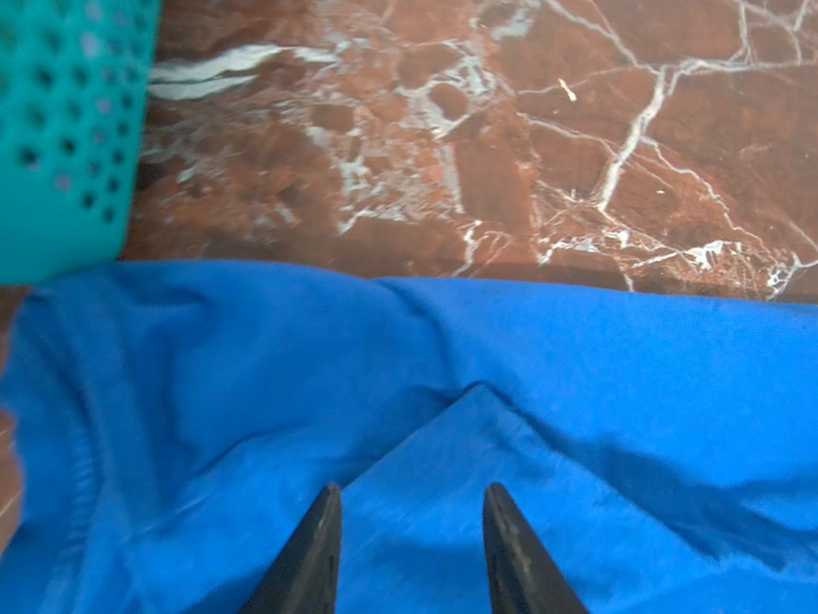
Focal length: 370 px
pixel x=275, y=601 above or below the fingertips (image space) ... Below
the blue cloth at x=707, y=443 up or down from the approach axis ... Down
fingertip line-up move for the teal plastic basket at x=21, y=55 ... Left: 9.5 cm and up: 9.7 cm
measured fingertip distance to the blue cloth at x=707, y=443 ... 13.6 cm
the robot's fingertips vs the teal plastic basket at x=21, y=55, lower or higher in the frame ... Lower
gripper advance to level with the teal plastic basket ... 4.5 cm
